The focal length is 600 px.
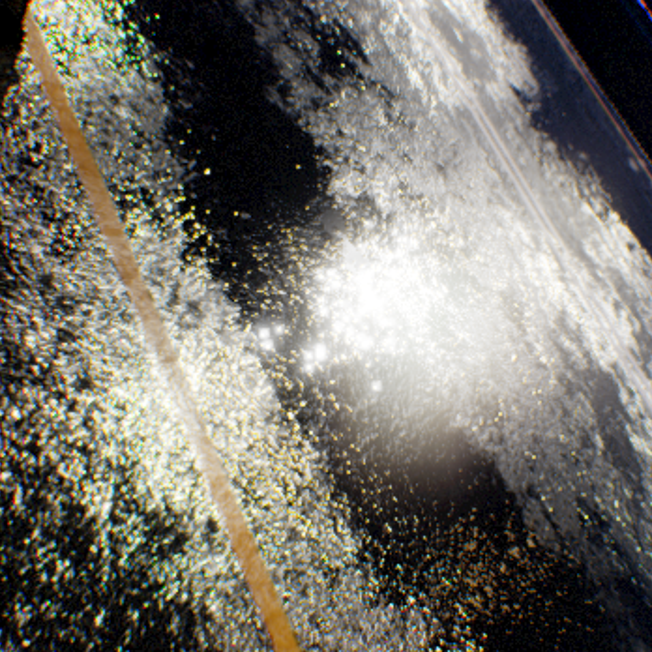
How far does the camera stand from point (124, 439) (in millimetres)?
3350

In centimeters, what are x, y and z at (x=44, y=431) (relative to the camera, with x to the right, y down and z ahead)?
(-135, 51, 316)

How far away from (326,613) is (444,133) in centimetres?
574

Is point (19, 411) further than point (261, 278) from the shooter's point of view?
No

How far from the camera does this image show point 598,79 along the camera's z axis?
1323 cm

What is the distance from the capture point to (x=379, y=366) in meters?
4.68

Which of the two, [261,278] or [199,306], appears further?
[261,278]

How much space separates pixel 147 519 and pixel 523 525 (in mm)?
2995

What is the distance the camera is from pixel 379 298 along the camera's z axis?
5.06m

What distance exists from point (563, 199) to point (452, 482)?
570 cm

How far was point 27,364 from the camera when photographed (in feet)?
10.7

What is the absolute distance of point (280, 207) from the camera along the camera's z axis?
491cm

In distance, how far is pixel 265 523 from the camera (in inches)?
140

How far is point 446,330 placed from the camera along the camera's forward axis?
5.39 meters

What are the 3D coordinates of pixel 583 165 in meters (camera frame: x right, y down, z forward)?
(4.51, -2.79, 9.85)

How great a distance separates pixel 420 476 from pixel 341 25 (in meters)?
5.43

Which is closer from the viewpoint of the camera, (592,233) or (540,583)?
(540,583)

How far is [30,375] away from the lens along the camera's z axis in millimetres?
3251

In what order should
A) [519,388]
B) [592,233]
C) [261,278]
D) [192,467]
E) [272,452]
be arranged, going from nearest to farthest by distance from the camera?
[192,467] → [272,452] → [261,278] → [519,388] → [592,233]

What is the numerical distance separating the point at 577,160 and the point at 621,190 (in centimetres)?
134

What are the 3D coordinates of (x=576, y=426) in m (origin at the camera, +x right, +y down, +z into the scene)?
(2.57, 1.01, 5.86)

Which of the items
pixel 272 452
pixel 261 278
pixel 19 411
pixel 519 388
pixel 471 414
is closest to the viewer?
pixel 19 411

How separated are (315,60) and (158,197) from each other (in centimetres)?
301
